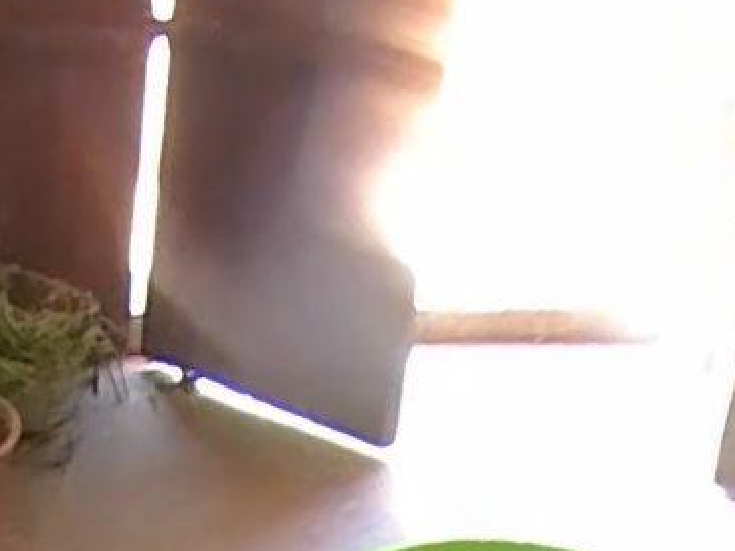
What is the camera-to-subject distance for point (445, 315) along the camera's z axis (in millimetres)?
2913

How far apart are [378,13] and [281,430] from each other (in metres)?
0.86

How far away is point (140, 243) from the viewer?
266.1 centimetres

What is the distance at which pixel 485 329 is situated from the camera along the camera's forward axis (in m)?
2.91

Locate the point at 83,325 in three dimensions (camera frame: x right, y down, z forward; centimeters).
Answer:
(-52.1, 9.3, 231.3)

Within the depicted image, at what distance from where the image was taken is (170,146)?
2629mm

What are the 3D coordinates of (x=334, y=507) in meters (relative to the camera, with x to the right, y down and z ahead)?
(-0.057, 0.385, 2.128)

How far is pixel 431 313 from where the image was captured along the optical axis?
2914 millimetres

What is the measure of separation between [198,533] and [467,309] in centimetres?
113.3

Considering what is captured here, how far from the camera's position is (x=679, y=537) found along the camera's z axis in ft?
7.25

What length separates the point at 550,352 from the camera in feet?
9.68

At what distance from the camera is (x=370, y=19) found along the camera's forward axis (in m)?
2.56

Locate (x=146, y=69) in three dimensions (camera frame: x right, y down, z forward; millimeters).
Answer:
(-428, -398, 2437)

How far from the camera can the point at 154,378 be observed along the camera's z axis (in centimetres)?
257.0
